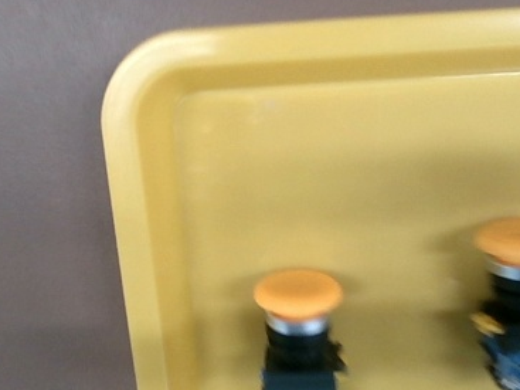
<question>Determine whether the yellow tray seen at (x=349, y=148) is down or up from the yellow-orange cap seen at (x=292, y=294) in the image.</question>
<answer>up</answer>
<question>what sideways direction should the yellow tray seen at (x=349, y=148) move in to be centred in the image horizontally?</question>
<answer>left</answer>
